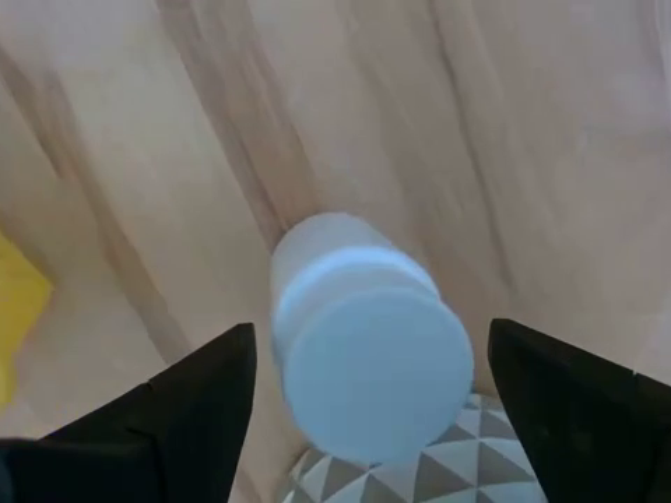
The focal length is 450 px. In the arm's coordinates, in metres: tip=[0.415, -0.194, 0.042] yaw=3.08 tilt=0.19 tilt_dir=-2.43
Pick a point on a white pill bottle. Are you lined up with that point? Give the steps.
White pill bottle: pixel (365, 336)
Going straight down, the gripper lands at: (369, 335)
Error right in the picture: about -0.007 m
Error up in the picture: about 0.013 m
Picture right, in the arm's axes = (cos(yaw), sin(yaw)) = (cos(3.08), sin(3.08)) = (-0.998, 0.062)
Picture up, in the arm's axes = (-sin(yaw), cos(yaw)) = (-0.062, -0.998)
Move = error right * picture right + error up * picture up = -0.007 * (-0.998, 0.062) + 0.013 * (-0.062, -0.998) = (0.006, -0.013) m
New position = tip + move = (0.415, -0.194) + (0.006, -0.013) = (0.421, -0.207) m
Distance to move = sqrt(0.006^2 + (-0.013)^2) = 0.014 m
Lined up (within 0.02 m)? 0.014 < 0.02, so yes
